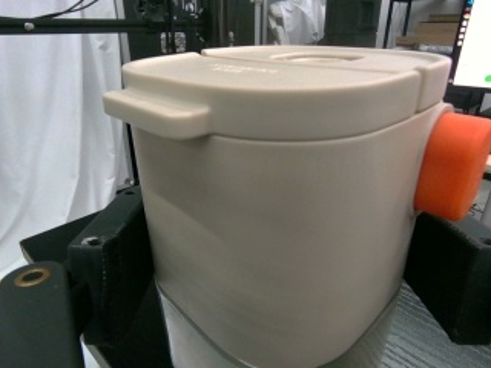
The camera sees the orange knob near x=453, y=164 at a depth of 6.3 cm.
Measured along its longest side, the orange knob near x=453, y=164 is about 2.0 cm.
